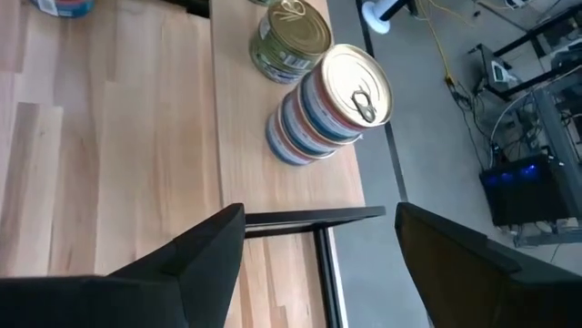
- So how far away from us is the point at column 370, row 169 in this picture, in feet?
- I'd estimate 6.2 ft.
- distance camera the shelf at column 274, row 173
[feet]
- Approximately 1.1 ft.
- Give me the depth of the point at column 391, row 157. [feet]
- 6.6 ft, roughly.
